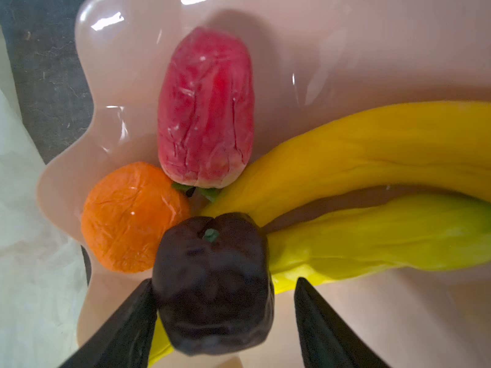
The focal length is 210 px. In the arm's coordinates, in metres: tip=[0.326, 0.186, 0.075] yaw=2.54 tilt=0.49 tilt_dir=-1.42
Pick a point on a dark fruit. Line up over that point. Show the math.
Dark fruit: at (212, 287)
Going straight down, the gripper lands at: (223, 293)
Gap right in the image ≈ 0.004 m
Gap up in the image ≈ 0.016 m
Image right, in the arm's axes = (cos(yaw), sin(yaw)) = (cos(2.54), sin(2.54)) = (-0.824, 0.566)
Image up, in the arm's axes = (-sin(yaw), cos(yaw)) = (-0.566, -0.824)
Move = gap right * image right + gap up * image up = 0.004 * (-0.824, 0.566) + 0.016 * (-0.566, -0.824) = (-0.012, -0.011) m
Target = tip + move = (0.326, 0.186) + (-0.012, -0.011) = (0.314, 0.175) m
Distance to move = sqrt((-0.012)^2 + (-0.011)^2) = 0.016 m
Lined up to begin with (within 0.02 m)? 0.016 < 0.02, so yes
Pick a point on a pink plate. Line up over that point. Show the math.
Pink plate: at (350, 47)
Going straight down, the gripper lands at: (223, 293)
Gap right in the image ≈ 0.048 m
Gap up in the image ≈ 0.097 m
Image right, in the arm's axes = (cos(yaw), sin(yaw)) = (cos(2.54), sin(2.54)) = (-0.824, 0.566)
Image up, in the arm's axes = (-sin(yaw), cos(yaw)) = (-0.566, -0.824)
Move = gap right * image right + gap up * image up = 0.048 * (-0.824, 0.566) + 0.097 * (-0.566, -0.824) = (-0.094, -0.053) m
Target = tip + move = (0.326, 0.186) + (-0.094, -0.053) = (0.232, 0.133) m
Distance to move = sqrt((-0.094)^2 + (-0.053)^2) = 0.108 m
Lined up to begin with (within 0.02 m)? 0.108 >= 0.02, so no
